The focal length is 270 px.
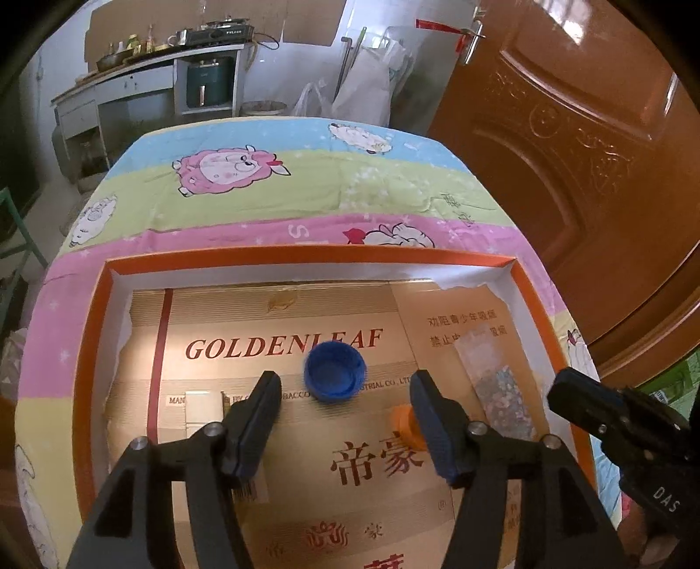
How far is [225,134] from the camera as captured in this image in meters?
0.278

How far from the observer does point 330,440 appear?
11.9 centimetres

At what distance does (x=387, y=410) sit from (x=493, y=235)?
0.244 m

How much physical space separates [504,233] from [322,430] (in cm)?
29.9

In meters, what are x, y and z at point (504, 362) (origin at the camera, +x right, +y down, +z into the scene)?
(0.096, 0.035, 0.143)

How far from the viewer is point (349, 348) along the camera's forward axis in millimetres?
132

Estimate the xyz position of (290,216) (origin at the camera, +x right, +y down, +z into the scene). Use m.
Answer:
(-0.047, -0.072, 0.206)

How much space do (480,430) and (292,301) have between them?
0.123m

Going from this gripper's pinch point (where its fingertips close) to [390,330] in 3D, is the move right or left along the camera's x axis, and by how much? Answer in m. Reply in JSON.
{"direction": "right", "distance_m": 0.027}

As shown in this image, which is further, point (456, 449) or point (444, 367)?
point (444, 367)

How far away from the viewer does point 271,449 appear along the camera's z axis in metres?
0.111

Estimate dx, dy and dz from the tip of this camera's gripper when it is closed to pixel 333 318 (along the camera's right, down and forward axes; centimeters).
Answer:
(-0.8, -2.7, 2.9)

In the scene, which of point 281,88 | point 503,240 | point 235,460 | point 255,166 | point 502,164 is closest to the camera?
point 235,460

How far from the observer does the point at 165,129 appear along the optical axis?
0.281 m

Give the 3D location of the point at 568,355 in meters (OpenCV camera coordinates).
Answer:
(0.221, 0.049, 0.198)

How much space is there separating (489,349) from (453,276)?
68 millimetres

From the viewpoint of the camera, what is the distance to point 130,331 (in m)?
0.123

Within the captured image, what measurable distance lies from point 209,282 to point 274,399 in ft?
0.284

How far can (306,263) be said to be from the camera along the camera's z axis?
156 millimetres

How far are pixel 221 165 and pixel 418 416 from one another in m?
0.287

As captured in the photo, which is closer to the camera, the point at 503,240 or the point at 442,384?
the point at 442,384

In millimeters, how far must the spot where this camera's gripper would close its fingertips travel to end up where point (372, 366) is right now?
22

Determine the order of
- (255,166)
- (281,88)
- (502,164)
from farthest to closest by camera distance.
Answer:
(281,88), (502,164), (255,166)

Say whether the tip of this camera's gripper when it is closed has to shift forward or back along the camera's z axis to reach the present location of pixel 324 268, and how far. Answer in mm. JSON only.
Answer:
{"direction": "forward", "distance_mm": 31}

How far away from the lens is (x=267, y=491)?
0.323 feet

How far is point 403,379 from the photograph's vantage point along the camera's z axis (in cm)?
14.7

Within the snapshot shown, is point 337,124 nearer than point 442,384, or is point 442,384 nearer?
point 442,384
